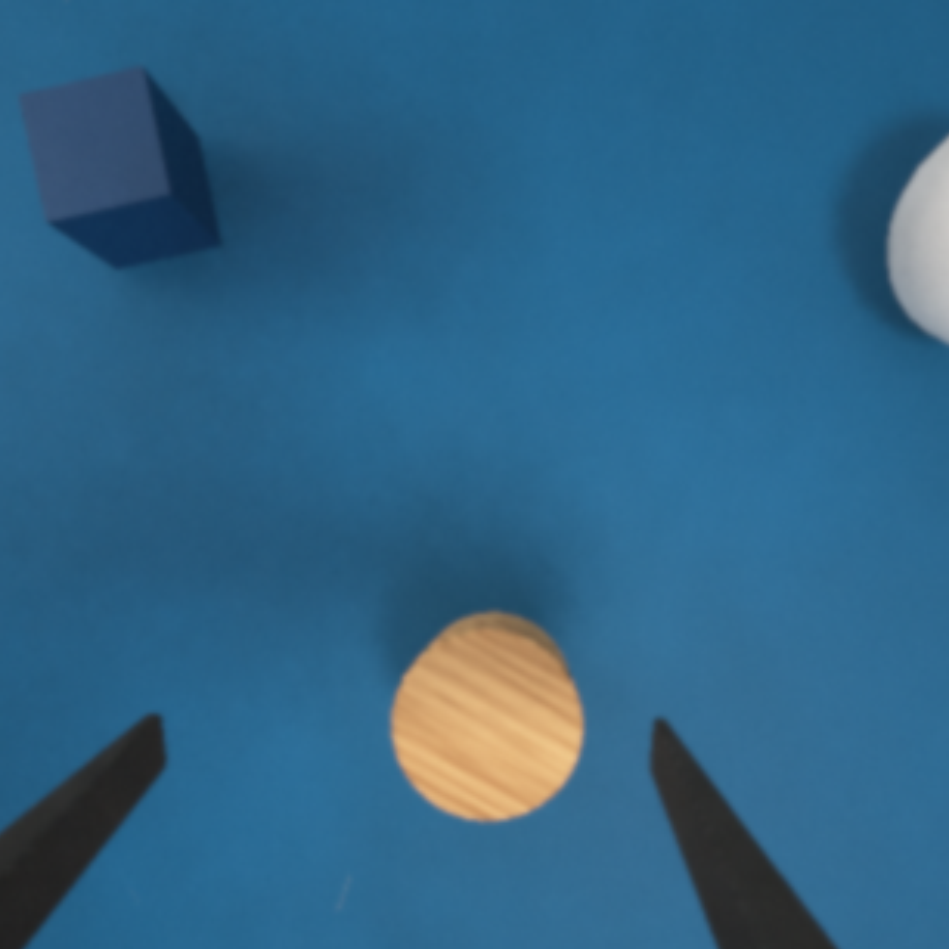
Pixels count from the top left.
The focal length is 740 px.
Give me the side offset to pixel x=255, y=866, measured from the fingertips. Tell me briefly.
Should be 5.3 cm to the left.
Distance the end effector must still advance to come level with the block? Tell me briefly.
Still 6.6 cm.
how far do I still have to push forward to be even with the cylinder
Tell me briefly.
Around 1.9 cm to go.
